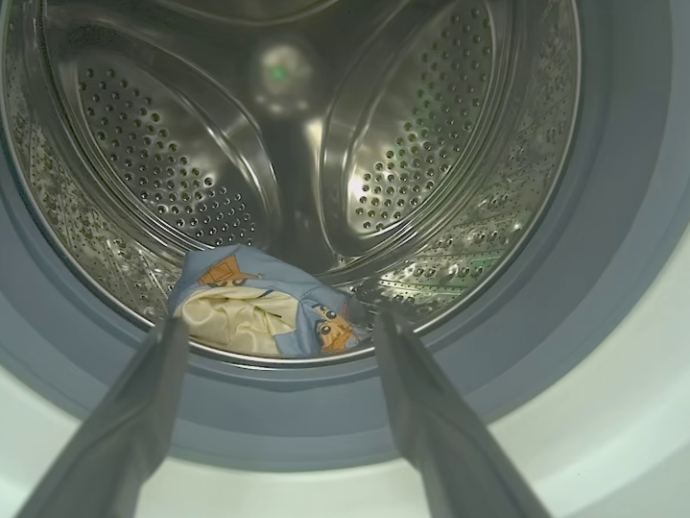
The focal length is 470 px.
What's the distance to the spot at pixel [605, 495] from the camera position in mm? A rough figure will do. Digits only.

273

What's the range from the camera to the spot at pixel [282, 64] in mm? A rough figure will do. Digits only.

486

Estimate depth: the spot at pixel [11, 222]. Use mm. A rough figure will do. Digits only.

214

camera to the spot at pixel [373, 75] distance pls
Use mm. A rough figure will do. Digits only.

509

